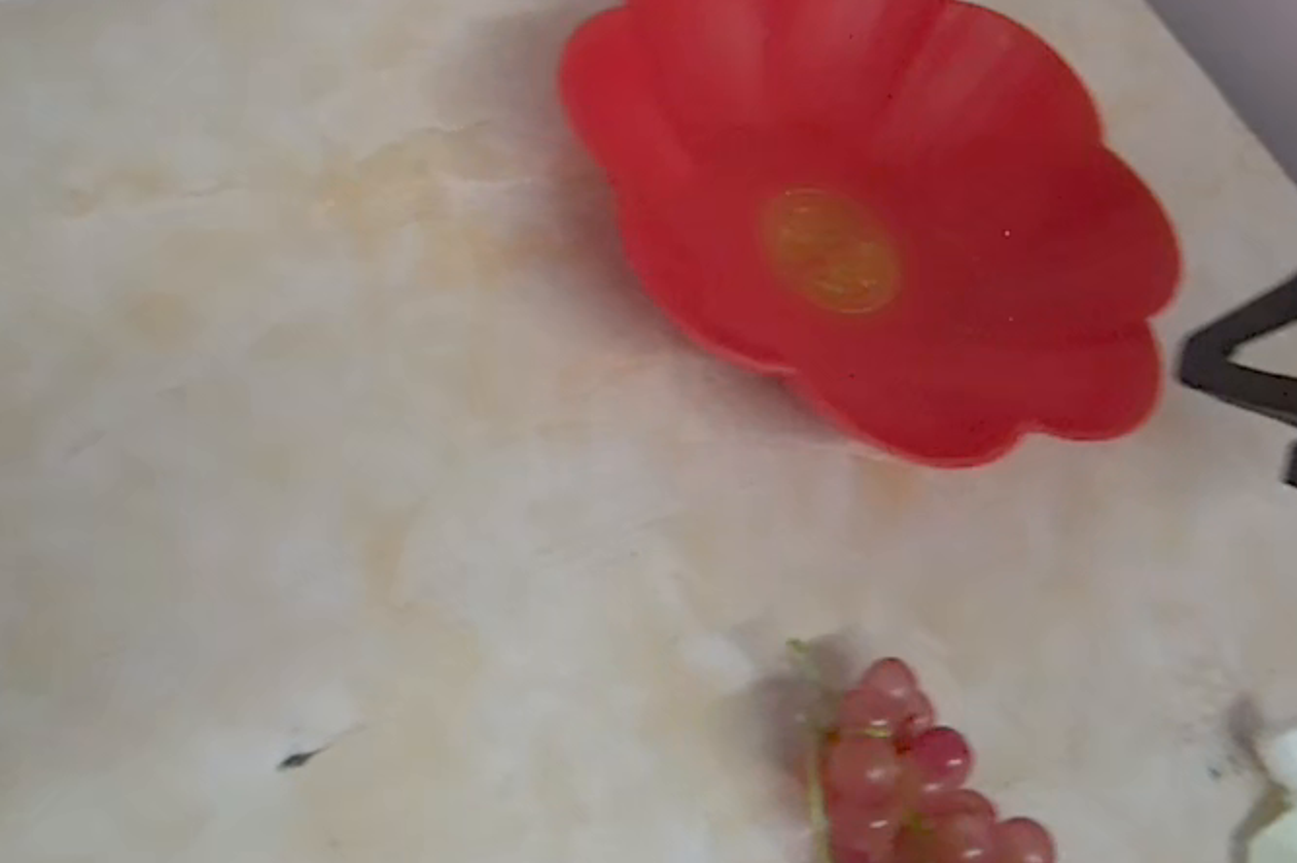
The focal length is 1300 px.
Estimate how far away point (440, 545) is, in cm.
41.3
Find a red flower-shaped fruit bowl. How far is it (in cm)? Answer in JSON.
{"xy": [899, 238], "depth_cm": 55.2}
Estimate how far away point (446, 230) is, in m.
0.480
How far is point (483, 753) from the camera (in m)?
0.384
